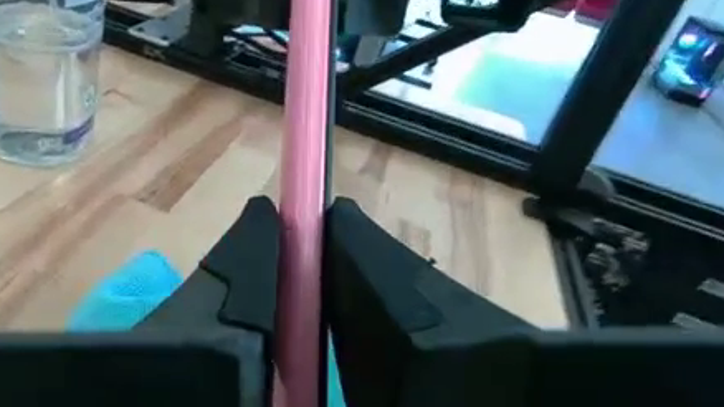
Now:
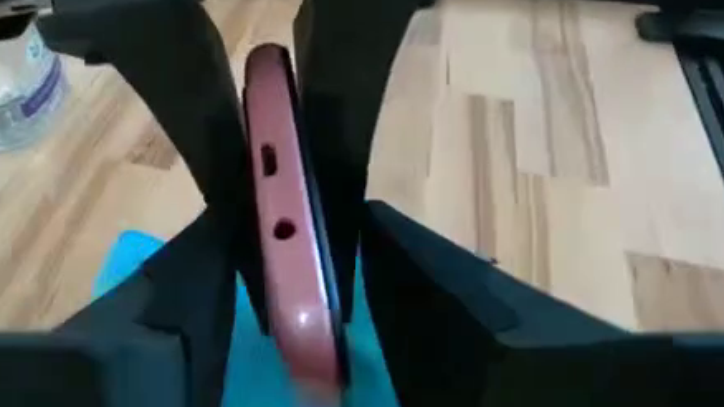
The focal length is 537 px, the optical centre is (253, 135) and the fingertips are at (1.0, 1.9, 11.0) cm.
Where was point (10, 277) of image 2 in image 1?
[19, 260]
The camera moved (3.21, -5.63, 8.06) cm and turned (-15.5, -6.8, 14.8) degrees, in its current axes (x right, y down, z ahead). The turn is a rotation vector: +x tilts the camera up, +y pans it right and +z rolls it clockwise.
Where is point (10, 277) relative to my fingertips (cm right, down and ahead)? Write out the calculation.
Match in image 1: (19, 260)
Lens distortion: small
With the camera's turn undone = (19, 260) rotated by (15.5, 6.8, -14.8) degrees = (116, 155)
Disparity in y = 155 - 277 = -122 px
Pixels from centre = 155 - 135 = 20 px
Depth = (focal length * move down - pixels from centre * move ahead) / disparity = (537 * (-5.63) - 20 * 8.06) / (-122) = (-3023.31 - 161.2) / (-122) = -3184.51 / (-122) = 26.1 cm
Right of the camera = (x - centre x) * depth / focal length = (10 - 253) * 26.1 / 537 = -11.8 cm
Down from the camera = (y - centre y) * depth / focal length = (277 - 135) * 26.1 / 537 = 6.9 cm
From the fingertips = (right, down, depth) - fingertips = (-11.8, 6.9, 26.1) - (1.0, 1.9, 11.0) = (-12.8, 5.0, 15.1) cm
Would closing now pinch that exact spot? no
